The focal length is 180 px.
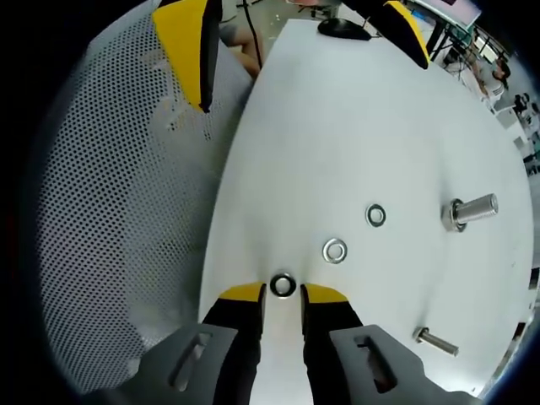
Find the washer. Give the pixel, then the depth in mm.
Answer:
(282, 283), 121 mm

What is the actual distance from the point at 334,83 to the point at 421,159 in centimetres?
12.8

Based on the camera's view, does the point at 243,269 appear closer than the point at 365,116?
Yes

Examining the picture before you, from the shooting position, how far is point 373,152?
140 millimetres

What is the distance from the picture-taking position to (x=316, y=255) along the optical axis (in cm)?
12.4

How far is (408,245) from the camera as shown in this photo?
12.0 centimetres

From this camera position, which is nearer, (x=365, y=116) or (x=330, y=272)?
(x=330, y=272)

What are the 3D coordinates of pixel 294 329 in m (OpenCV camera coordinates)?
(0.014, 0.093, 0.112)

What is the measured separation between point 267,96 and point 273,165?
0.274ft

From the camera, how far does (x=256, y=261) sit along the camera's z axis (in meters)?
0.125

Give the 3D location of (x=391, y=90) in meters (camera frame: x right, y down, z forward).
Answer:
(0.148, -0.150, 0.160)

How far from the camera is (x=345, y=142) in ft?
0.471

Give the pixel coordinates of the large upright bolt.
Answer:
[472,209]

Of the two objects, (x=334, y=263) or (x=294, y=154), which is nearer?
(x=334, y=263)

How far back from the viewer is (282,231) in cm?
12.9

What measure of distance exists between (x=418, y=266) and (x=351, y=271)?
71mm

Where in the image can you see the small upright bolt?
[436, 341]

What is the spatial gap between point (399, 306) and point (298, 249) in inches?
4.20

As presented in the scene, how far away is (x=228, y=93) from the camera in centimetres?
14.6

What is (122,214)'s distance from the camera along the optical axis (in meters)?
0.082
